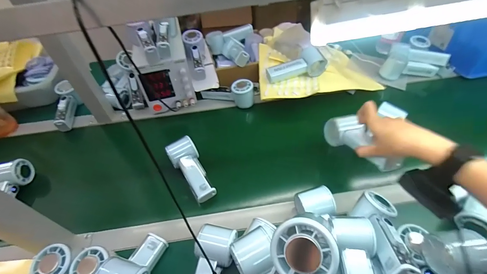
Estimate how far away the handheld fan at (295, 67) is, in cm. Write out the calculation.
Edges: (270, 83), (322, 54)
Actual size ≈ 15.8 cm
Size in the image = √((322 − 270)² + (83 − 54)²) = 60 px
Focal length ≈ 240 px
Depth = focal length × actual size ÷ size in the image = 240 × 15.8 ÷ 60 = 63.2 cm
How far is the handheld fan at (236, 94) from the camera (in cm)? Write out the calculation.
Edges: (200, 93), (254, 93)
Actual size ≈ 14.7 cm
Size in the image = 254 − 200 = 54 px
Depth = focal length × actual size ÷ size in the image = 240 × 14.7 ÷ 54 = 65.3 cm
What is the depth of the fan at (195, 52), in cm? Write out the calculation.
Edges: (191, 29), (201, 80)
Actual size ≈ 14.5 cm
Size in the image = √((201 − 191)² + (80 − 29)²) = 52 px
Depth = focal length × actual size ÷ size in the image = 240 × 14.5 ÷ 52 = 66.9 cm
